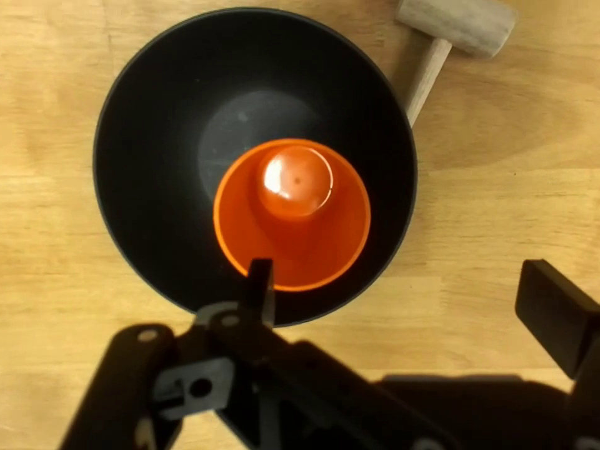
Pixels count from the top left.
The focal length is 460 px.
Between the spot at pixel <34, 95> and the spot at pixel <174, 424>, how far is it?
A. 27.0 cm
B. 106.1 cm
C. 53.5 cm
A
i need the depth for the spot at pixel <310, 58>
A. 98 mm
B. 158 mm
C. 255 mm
C
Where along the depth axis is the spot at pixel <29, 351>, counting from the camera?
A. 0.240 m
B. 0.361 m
B
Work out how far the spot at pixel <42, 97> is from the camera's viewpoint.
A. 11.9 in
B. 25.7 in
A
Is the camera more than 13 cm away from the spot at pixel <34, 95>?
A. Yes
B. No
A
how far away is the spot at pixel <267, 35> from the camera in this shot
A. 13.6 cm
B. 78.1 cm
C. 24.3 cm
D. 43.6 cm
C
